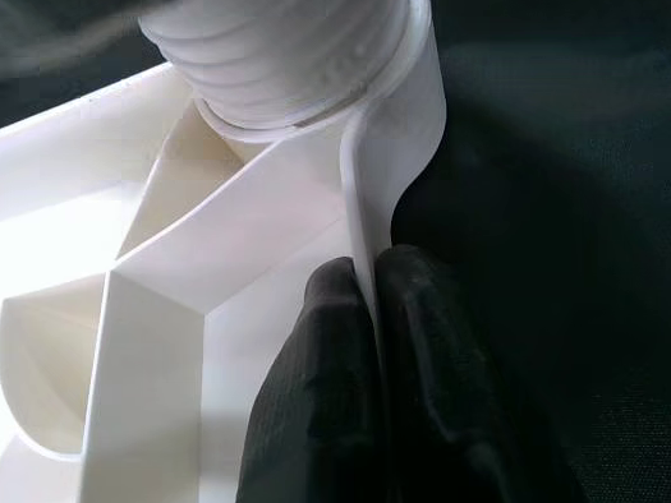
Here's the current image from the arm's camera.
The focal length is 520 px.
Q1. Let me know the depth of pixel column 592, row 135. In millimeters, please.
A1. 126 millimeters

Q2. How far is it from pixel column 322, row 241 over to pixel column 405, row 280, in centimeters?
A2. 6.4 centimeters

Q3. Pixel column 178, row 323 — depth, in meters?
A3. 0.145 meters

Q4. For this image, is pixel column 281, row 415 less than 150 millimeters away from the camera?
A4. yes

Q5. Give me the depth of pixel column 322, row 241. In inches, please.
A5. 5.4 inches

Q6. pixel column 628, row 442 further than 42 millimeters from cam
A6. yes

